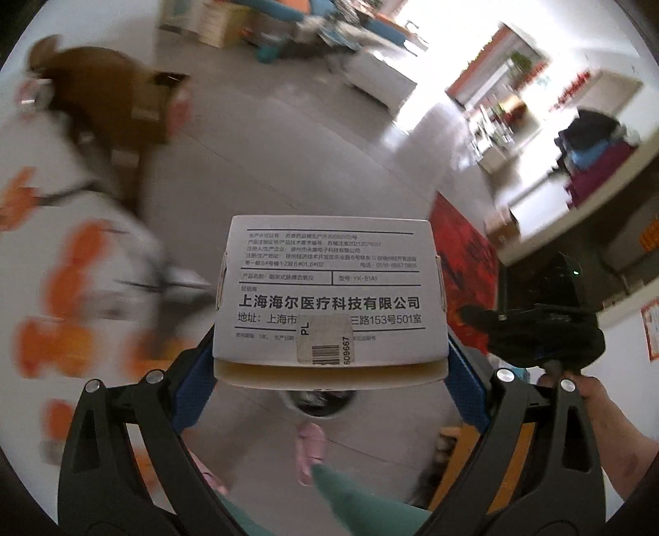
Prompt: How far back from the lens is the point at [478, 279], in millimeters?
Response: 1545

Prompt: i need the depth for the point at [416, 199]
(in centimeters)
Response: 163.6

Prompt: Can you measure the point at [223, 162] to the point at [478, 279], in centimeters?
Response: 172.9

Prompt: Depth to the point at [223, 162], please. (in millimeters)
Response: 1135

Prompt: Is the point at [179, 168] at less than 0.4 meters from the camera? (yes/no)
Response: No

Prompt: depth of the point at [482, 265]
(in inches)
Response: 64.4

